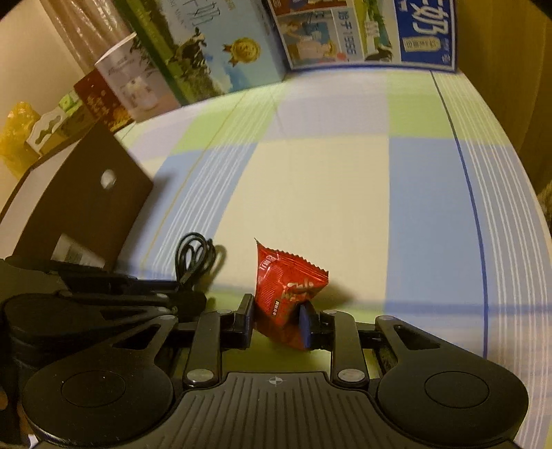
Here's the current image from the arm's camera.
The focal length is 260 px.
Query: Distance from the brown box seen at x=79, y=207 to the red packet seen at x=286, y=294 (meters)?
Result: 0.228
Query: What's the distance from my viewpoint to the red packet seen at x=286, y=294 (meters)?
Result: 0.122
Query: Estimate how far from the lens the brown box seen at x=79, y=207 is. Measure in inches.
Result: 8.0
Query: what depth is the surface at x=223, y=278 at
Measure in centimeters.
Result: 20.4
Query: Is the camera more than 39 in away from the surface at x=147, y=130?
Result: No.
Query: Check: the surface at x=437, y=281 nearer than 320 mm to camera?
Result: Yes.
